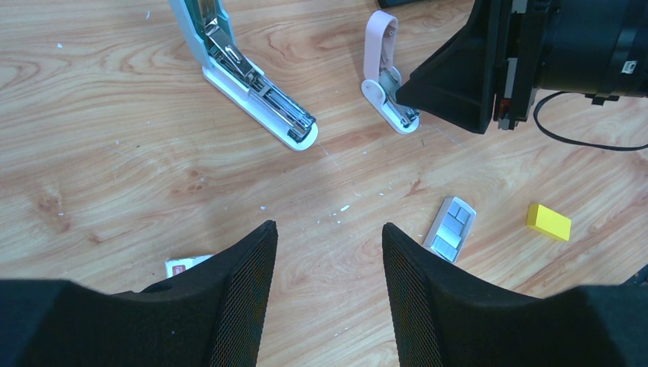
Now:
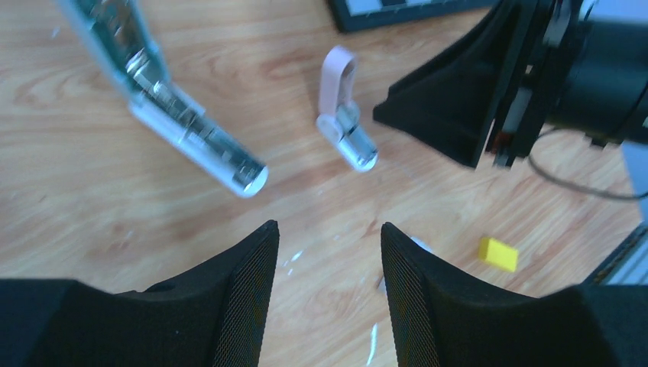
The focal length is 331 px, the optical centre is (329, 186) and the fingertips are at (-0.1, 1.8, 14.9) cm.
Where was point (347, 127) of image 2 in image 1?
[389, 91]
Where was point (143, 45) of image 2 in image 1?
[217, 13]
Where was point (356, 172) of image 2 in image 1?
[399, 134]
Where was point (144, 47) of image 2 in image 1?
[217, 15]
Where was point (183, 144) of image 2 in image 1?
[246, 101]
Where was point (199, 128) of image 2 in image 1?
[259, 86]
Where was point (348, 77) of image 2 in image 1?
[390, 39]
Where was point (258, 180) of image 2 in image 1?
[310, 136]
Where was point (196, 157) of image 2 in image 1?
[256, 114]
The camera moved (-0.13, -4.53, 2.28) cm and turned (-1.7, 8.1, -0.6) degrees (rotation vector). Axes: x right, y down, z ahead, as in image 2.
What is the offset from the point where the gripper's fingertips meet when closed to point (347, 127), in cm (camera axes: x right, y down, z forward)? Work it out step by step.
Same point in image 1: (389, 91)
Lens distortion: small
Without the rotation = (389, 91) rotated by (1.7, -8.1, 0.6) degrees = (343, 82)
Parallax in y = 82 − 127 = -45 px
Pixels from centre = 82 − 186 = -104 px
Depth = (focal length × move down − pixels from centre × move ahead) / parallax = (331 × (-4.53) − (-104) × 2.28) / (-45) = (-1499.43 − (-237.12)) / (-45) = -1262.31 / (-45) = 28.1 cm
Right of the camera = (x − centre x) × depth / focal length = (347 − 329) × 28.1 / 331 = 1.5 cm
Down from the camera = (y − centre y) × depth / focal length = (127 − 186) × 28.1 / 331 = -5.0 cm
From the fingertips = (right, down, depth) − fingertips = (1.5, -5.0, 28.1) − (-0.1, 1.8, 14.9) = (1.6, -6.8, 13.2) cm
Between the fingers? no
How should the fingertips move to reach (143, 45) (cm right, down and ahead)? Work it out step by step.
Same point in image 1: (217, 13)
Lens distortion: small
Without the rotation = (217, 13) rotated by (1.7, -8.1, 0.6) degrees = (161, -12)
Parallax in y = -12 − 45 = -57 px
Pixels from centre = -12 − 186 = -198 px
Depth = (focal length × move down − pixels from centre × move ahead) / parallax = (331 × (-4.53) − (-198) × 2.28) / (-57) = (-1499.43 − (-451.44)) / (-57) = -1047.99 / (-57) = 18.4 cm
Right of the camera ≈ -10.5 cm
Down from the camera ≈ -8.0 cm
From the fingertips = (right, down, depth) − fingertips = (-10.5, -8.0, 18.4) − (-0.1, 1.8, 14.9) = (-10.4, -9.8, 3.5) cm
Between the fingers? no
